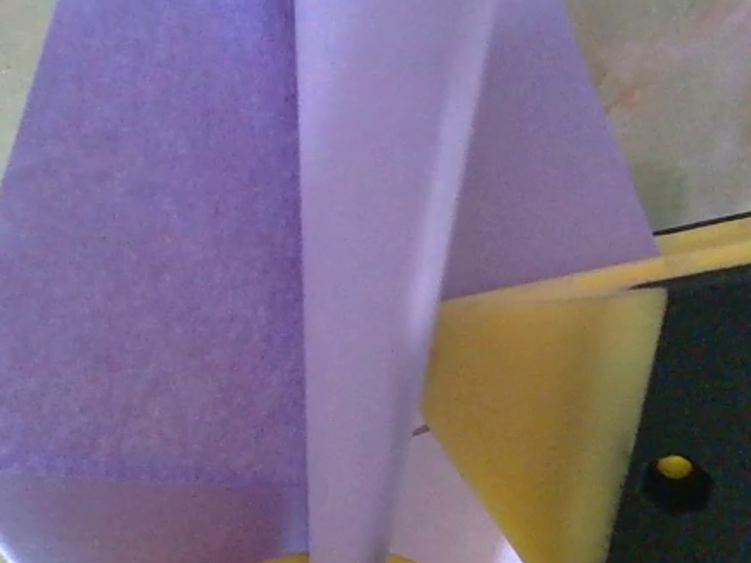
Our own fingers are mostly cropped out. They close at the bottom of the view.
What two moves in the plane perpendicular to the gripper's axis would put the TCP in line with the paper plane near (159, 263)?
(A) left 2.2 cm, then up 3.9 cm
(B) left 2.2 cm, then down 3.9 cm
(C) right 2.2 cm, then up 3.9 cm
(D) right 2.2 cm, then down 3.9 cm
(A)
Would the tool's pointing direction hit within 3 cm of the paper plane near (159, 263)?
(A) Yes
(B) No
(B)
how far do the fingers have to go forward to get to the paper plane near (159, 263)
0.8 cm
